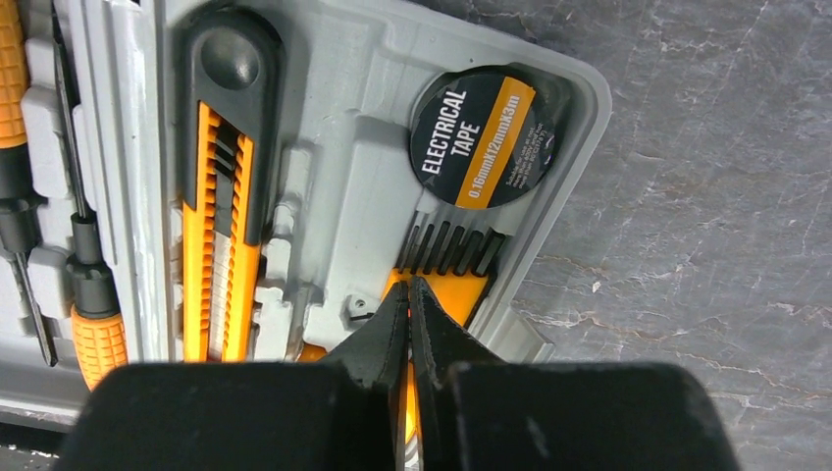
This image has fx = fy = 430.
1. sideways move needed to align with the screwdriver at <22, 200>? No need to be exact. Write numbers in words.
left twelve centimetres
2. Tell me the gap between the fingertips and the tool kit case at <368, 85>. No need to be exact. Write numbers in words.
seven centimetres
